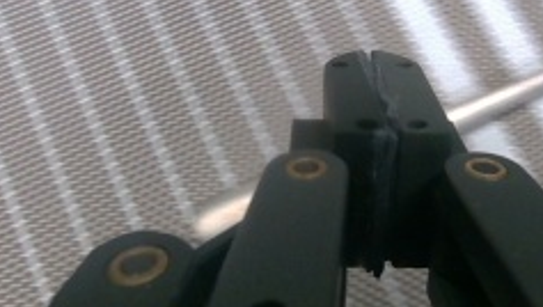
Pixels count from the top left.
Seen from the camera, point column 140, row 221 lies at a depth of 13 centimetres.
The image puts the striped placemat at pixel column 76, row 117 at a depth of 13 centimetres.
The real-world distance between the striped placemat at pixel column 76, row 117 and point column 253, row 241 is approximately 9 centimetres.
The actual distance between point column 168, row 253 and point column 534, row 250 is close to 5 centimetres.
